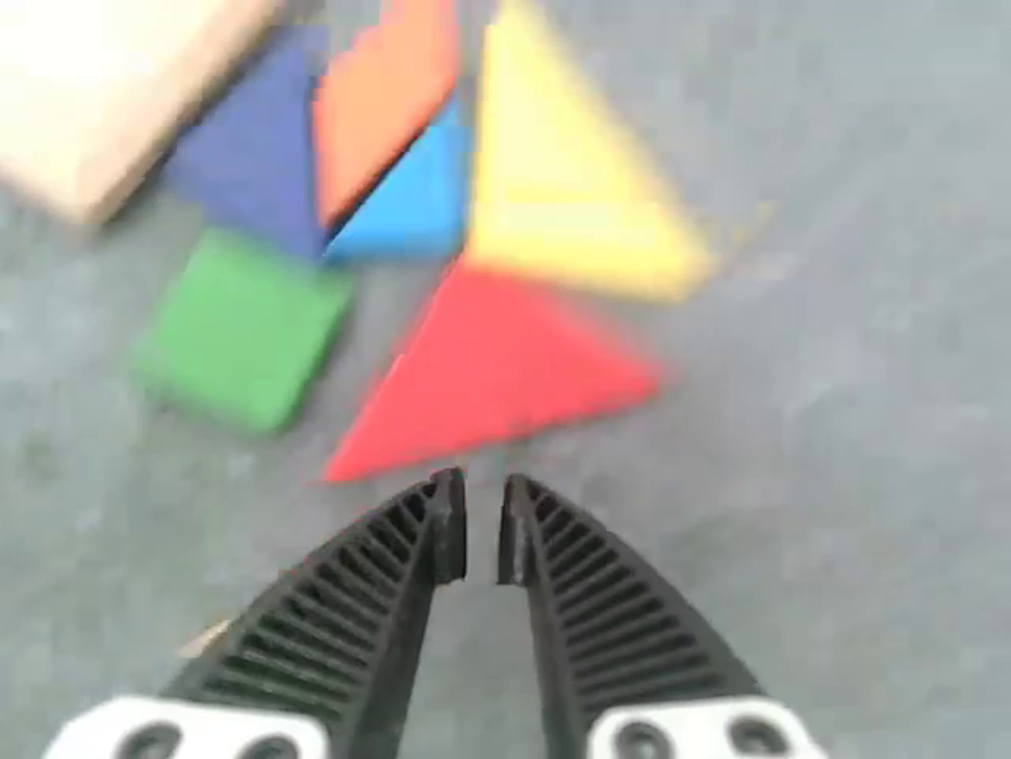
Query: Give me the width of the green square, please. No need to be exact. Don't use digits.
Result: Four centimetres
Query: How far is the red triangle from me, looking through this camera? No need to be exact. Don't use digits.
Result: Eighteen centimetres
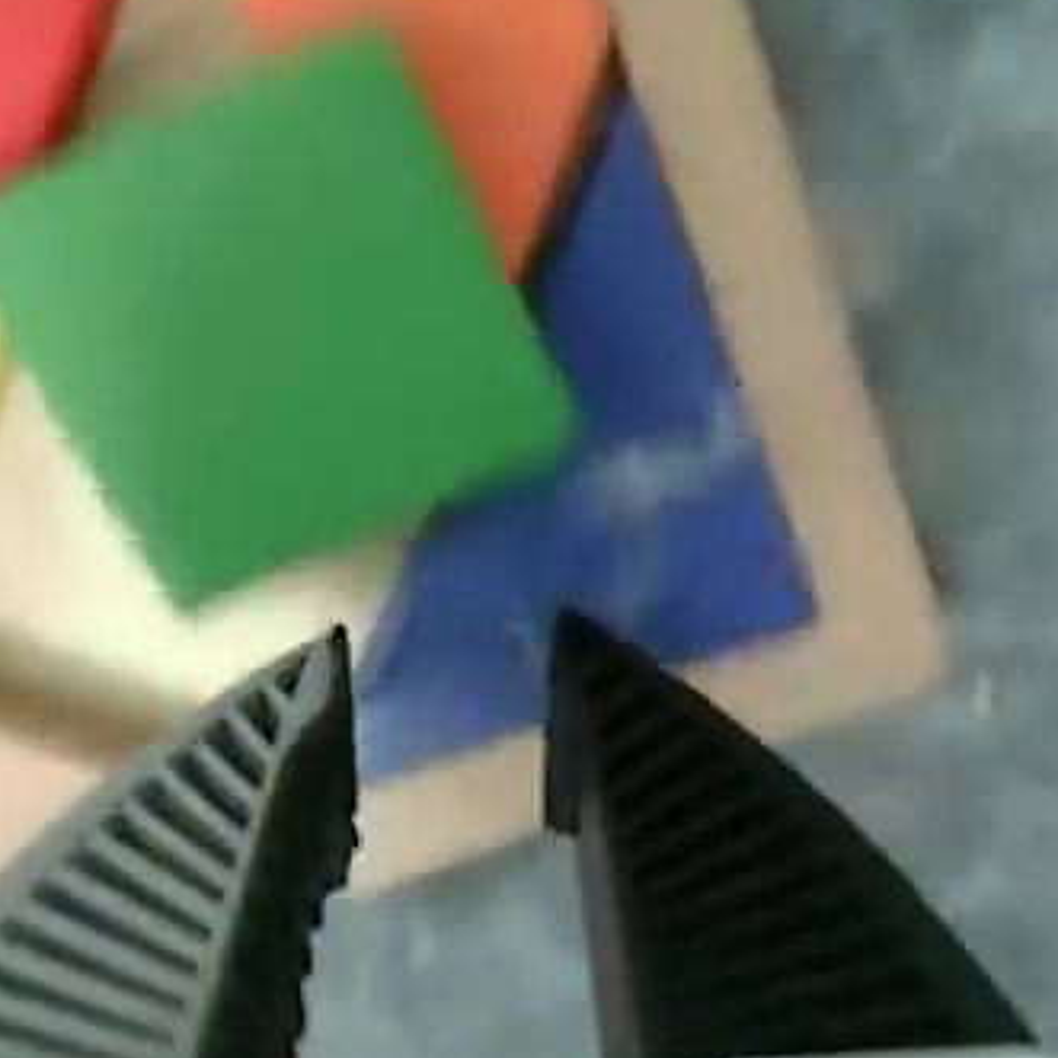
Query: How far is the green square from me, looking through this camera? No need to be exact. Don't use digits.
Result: Eleven centimetres
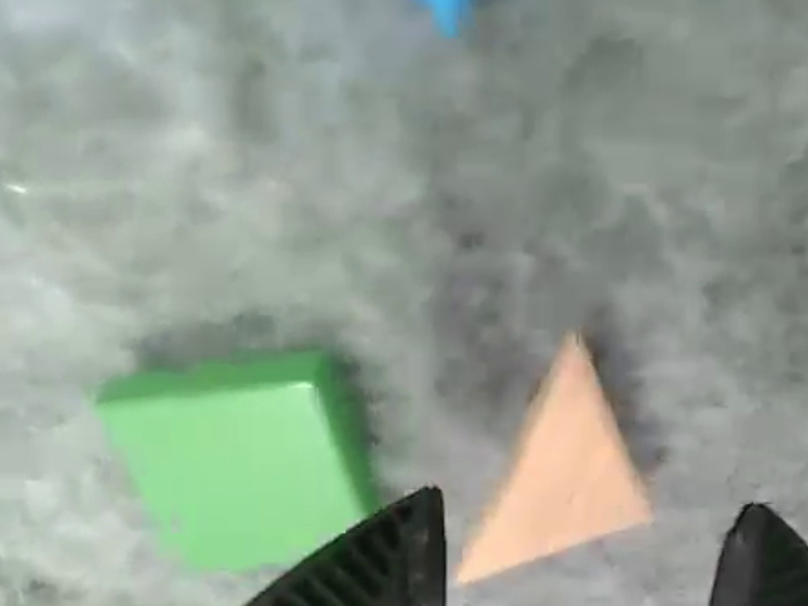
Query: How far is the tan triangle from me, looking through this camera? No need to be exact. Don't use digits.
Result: Thirteen centimetres
